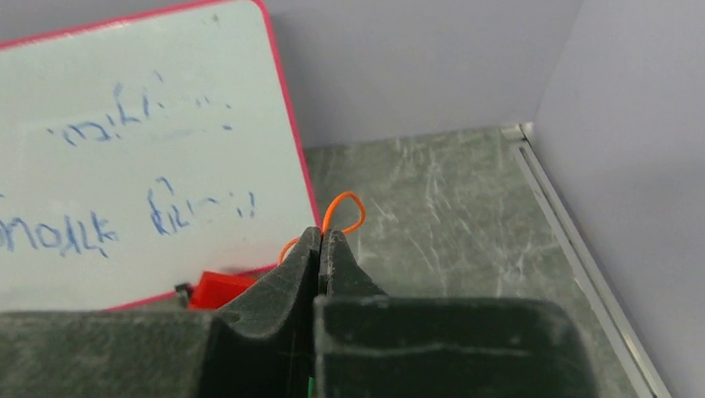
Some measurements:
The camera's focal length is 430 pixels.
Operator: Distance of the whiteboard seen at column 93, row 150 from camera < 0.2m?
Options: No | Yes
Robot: No
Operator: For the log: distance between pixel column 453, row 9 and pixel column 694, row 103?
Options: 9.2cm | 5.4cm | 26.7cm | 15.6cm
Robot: 26.7cm
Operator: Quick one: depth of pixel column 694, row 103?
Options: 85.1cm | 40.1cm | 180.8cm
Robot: 40.1cm
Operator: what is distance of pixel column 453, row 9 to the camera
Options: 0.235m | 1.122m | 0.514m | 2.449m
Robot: 0.514m
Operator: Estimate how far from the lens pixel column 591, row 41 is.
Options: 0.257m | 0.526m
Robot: 0.526m
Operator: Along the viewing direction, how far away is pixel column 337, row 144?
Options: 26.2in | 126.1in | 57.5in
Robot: 26.2in
